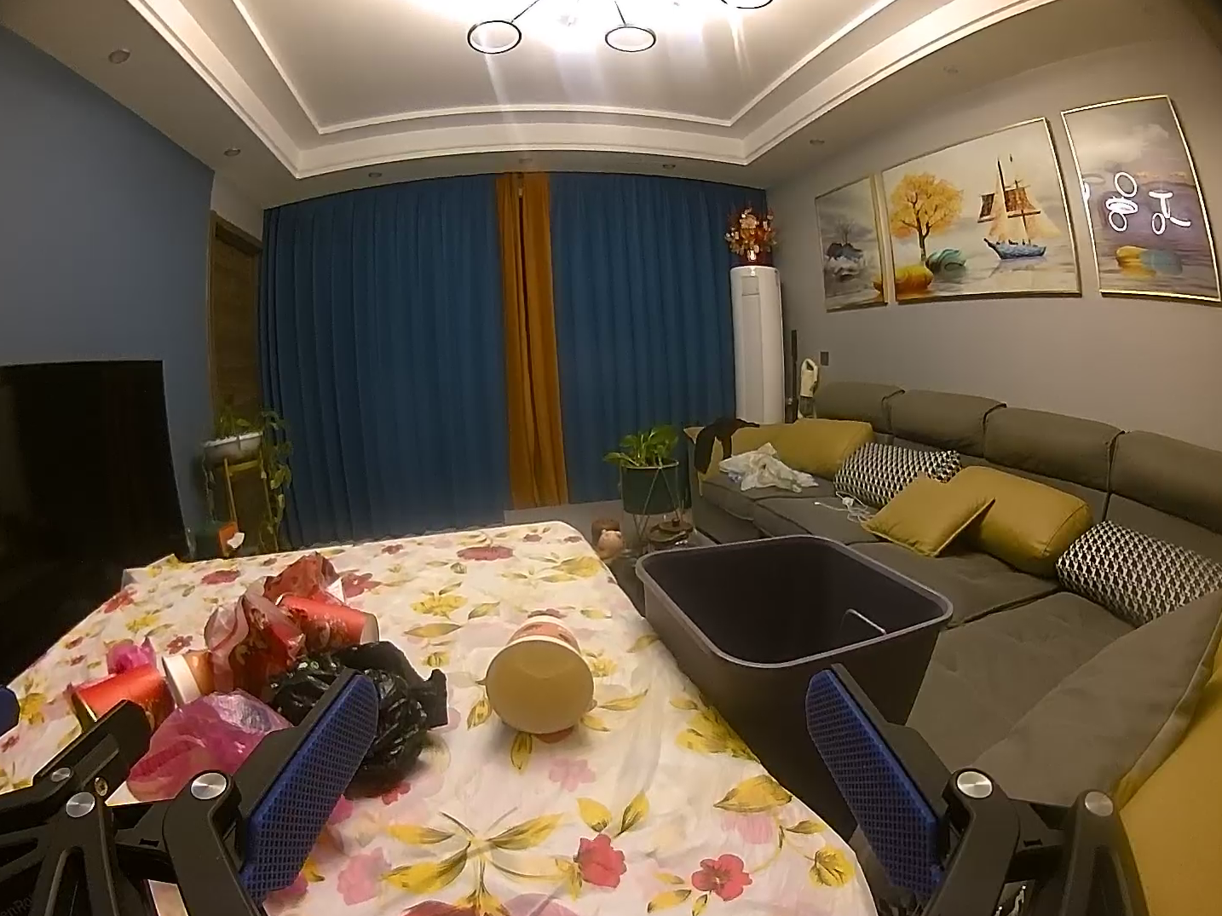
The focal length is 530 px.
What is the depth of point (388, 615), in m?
0.537
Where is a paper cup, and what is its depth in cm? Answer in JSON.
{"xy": [540, 680], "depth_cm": 33.1}
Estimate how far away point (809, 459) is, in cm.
264.0
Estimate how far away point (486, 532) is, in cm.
82.0
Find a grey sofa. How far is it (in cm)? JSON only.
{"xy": [982, 581], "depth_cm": 126.0}
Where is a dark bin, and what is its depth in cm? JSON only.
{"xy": [794, 630], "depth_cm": 55.6}
